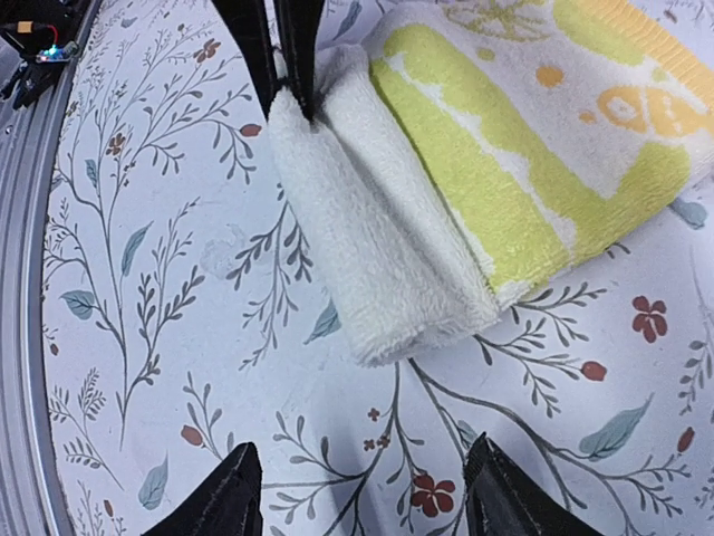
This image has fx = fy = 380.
Say whether the spot at 195,84 is located less than 400 millimetres from the camera that shot this. Return a boolean.
Answer:
true
how much further back is the spot at 254,238 compared to the spot at 389,407
Report lengths in mm. Use a full sentence.
Answer:
The distance from the camera to the spot at 254,238 exceeds that to the spot at 389,407 by 27 millimetres.
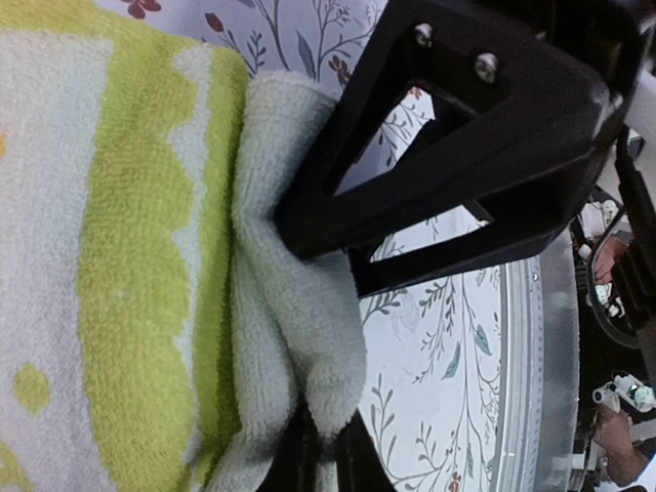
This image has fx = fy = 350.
Say whether the spot at 222,301 is located less than 100 millimetres from the camera that shot this. Return a boolean.
Answer:
true
how much further back is the spot at 285,38 compared to the spot at 350,209
Report lengths in mm. Use a full sentence.
Answer:
The distance from the camera to the spot at 285,38 exceeds that to the spot at 350,209 by 52 millimetres.
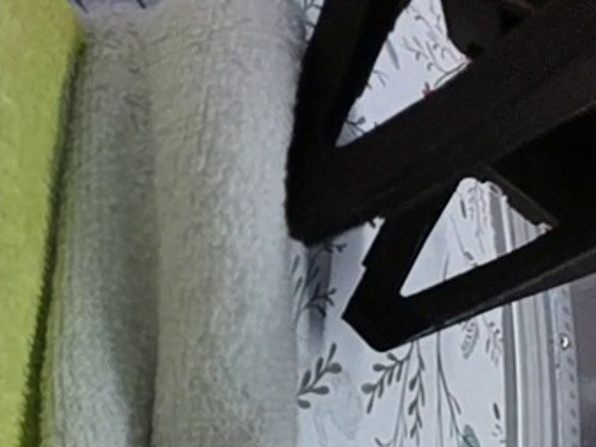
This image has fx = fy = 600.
Say whether the spot at 352,20 is located less than 50 millimetres from the camera that shot this. Return a boolean.
Answer:
false
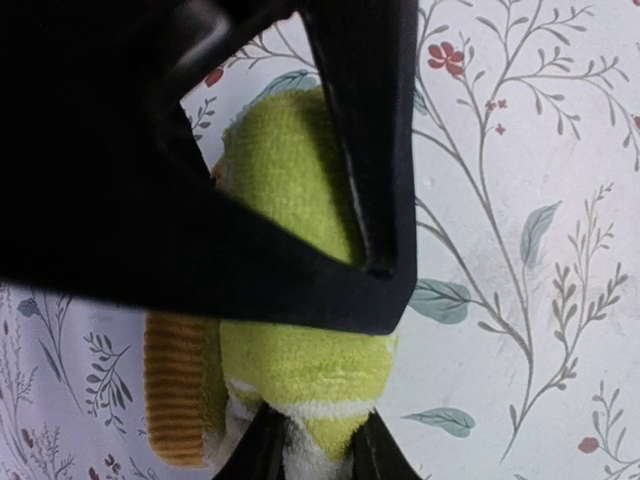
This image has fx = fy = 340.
Say whether the spot at 304,160 is located less than 150 millimetres from the camera that shot this. Return a boolean.
Answer:
true
